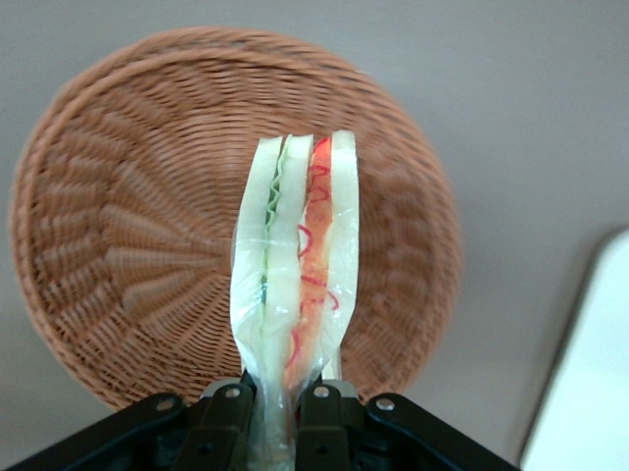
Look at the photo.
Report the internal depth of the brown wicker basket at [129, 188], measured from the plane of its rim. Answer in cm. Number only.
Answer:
5
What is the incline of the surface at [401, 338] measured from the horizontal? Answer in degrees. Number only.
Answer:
61
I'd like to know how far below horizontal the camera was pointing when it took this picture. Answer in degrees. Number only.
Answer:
75
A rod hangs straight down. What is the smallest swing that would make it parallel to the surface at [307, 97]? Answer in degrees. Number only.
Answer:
26
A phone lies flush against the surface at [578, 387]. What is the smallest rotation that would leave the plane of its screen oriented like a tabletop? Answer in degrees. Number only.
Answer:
1
